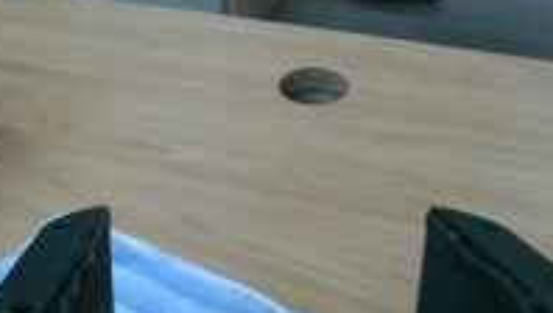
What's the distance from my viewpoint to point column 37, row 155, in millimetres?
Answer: 376 millimetres from the camera.
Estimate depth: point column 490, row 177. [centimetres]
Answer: Approximately 36.0 centimetres.
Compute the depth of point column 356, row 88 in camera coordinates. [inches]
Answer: Around 17.2 inches.
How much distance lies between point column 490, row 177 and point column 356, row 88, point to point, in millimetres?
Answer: Close to 118 millimetres.
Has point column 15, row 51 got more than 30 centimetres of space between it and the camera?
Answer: Yes.
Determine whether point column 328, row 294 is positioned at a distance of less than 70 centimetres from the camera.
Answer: Yes.
